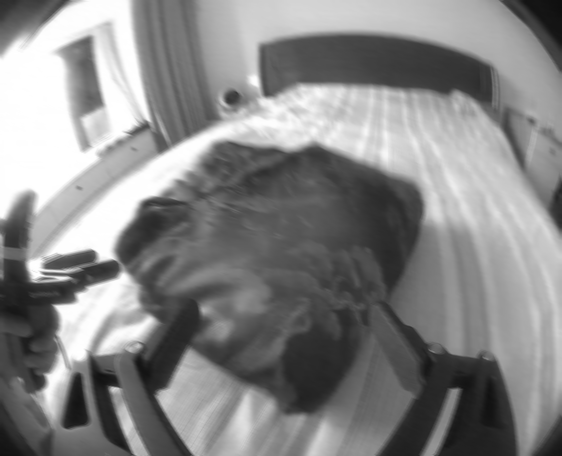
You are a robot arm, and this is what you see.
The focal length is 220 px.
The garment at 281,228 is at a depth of 16.5 centimetres.
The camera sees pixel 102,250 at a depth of 33.7 centimetres.
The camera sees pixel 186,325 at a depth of 9.0 centimetres.
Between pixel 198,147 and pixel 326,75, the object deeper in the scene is pixel 326,75.
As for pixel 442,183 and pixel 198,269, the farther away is pixel 442,183.
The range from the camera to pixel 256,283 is 13.5 centimetres.
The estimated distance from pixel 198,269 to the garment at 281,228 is 7.0 centimetres.
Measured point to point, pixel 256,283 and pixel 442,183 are 50.6 centimetres apart.
